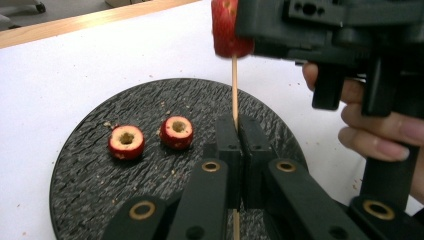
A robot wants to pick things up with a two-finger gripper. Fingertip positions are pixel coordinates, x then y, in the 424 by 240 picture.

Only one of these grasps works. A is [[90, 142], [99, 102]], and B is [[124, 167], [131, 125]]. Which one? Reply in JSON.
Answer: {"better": "B", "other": "misses"}

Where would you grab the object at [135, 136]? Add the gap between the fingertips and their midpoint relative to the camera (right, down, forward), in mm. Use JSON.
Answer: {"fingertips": [[101, 170], [148, 124]], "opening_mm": 58, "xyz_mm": [-75, 22, 190]}

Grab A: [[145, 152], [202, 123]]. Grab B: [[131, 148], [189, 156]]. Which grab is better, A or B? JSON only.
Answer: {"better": "A", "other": "slips"}

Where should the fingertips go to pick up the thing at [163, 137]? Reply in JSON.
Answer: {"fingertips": [[149, 131], [202, 140]]}

